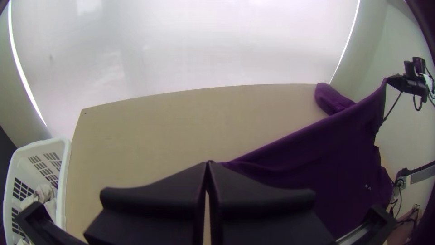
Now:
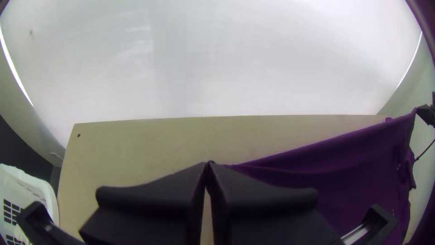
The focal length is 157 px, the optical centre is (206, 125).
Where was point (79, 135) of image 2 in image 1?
[85, 113]
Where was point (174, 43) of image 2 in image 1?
[133, 64]
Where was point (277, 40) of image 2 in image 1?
[190, 51]
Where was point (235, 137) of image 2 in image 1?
[161, 101]
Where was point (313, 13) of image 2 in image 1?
[211, 27]
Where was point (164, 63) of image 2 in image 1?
[129, 76]
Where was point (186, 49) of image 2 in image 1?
[140, 66]
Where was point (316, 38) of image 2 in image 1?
[218, 42]
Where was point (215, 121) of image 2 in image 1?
[152, 97]
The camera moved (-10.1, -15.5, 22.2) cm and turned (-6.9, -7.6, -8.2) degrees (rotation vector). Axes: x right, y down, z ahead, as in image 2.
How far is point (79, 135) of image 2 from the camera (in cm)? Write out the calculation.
In image 1: (85, 113)
Lens distortion: too large to triangulate
Estimated depth ~ 20.1 cm
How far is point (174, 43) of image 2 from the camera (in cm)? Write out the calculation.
In image 1: (133, 64)
Lens distortion: too large to triangulate
Estimated depth ~ 27.9 cm
